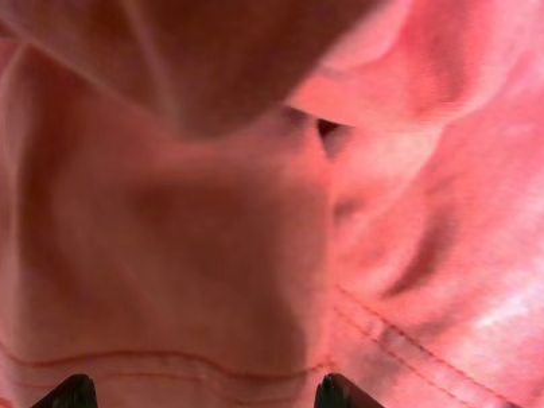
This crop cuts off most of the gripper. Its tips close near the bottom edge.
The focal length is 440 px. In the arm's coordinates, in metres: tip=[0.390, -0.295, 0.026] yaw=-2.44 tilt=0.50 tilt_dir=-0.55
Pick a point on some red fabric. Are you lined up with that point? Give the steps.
Red fabric: at (133, 236)
Spot straight below the gripper: (217, 372)
Offset right in the picture ≈ -0.022 m
Offset up in the picture ≈ 0.036 m
Picture right, in the arm's axes = (cos(yaw), sin(yaw)) = (cos(-2.44), sin(-2.44)) = (-0.764, -0.645)
Picture up, in the arm's axes = (-sin(yaw), cos(yaw)) = (0.645, -0.764)
Move = offset right × picture right + offset up × picture up = -0.022 × (-0.764, -0.645) + 0.036 × (0.645, -0.764) = (0.040, -0.013) m
Target = tip + move = (0.390, -0.295) + (0.040, -0.013) = (0.430, -0.308) m
Distance to move = √(0.040² + (-0.013)²) = 0.042 m
Lined up (within 0.02 m)? 0.042 ≥ 0.02, so no
